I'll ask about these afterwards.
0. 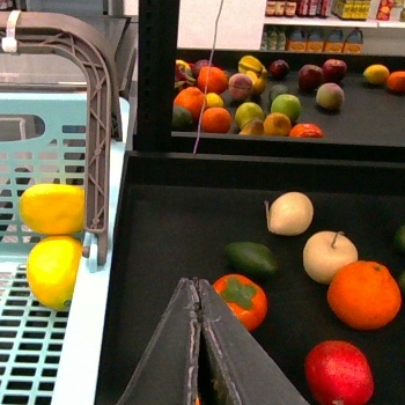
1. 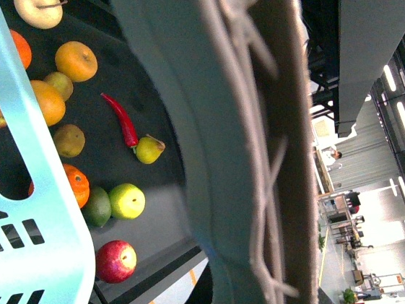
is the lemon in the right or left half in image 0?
left
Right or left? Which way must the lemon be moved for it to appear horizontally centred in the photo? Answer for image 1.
right
